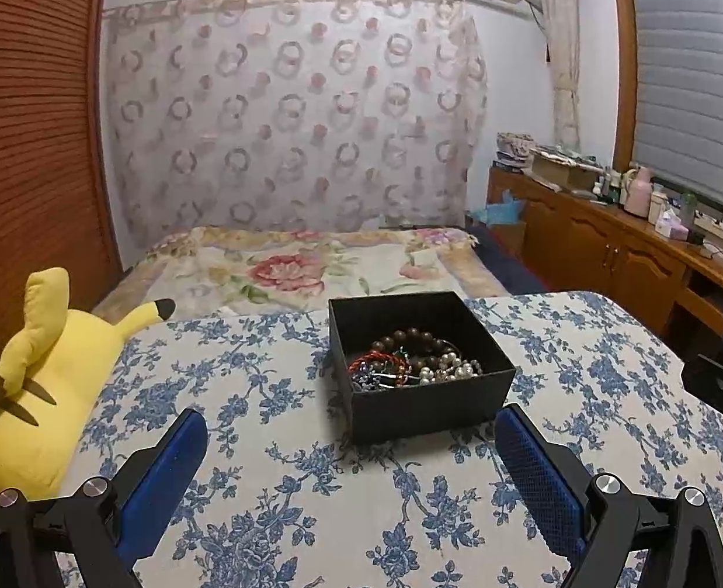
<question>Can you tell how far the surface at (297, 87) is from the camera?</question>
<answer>Close to 178.1cm.</answer>
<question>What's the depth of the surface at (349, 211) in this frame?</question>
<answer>Around 218.3cm.</answer>
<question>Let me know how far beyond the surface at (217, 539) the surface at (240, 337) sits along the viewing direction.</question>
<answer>19.7cm more distance.</answer>
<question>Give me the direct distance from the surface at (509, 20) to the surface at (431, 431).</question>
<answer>My estimate is 258.6cm.</answer>
